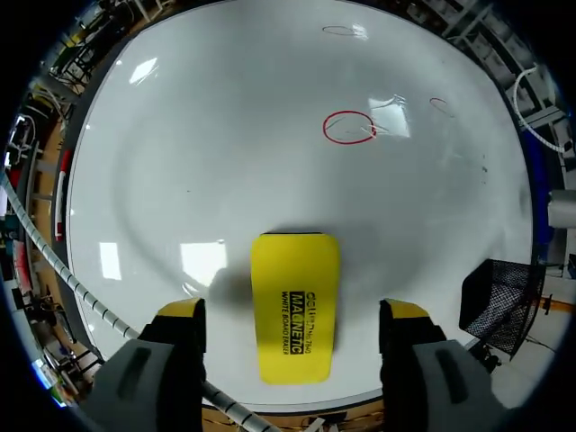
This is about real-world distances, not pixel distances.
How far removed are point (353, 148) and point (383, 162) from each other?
2.7 centimetres

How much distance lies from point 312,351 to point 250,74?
8.75 inches

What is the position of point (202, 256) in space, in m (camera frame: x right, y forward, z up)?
(-0.064, 0.123, -0.026)

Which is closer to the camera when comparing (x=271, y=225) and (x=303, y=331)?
(x=303, y=331)

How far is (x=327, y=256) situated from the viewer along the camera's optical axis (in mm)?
103

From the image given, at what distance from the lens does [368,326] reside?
12.7 centimetres

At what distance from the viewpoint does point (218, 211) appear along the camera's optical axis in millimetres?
125

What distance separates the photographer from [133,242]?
120mm

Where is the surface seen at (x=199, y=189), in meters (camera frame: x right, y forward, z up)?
(-0.068, 0.125, 0.022)

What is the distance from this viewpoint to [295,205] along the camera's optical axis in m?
0.128

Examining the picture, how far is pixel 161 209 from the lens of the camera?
0.402 ft

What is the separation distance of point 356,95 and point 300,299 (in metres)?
0.166

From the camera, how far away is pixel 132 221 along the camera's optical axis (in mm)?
120

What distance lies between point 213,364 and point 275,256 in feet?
0.409

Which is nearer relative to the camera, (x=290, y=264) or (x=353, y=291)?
(x=290, y=264)

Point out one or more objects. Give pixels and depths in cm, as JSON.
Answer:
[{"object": "yellow eraser", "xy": [294, 306], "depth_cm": 9.9}]

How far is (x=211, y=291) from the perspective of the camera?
12.3 cm
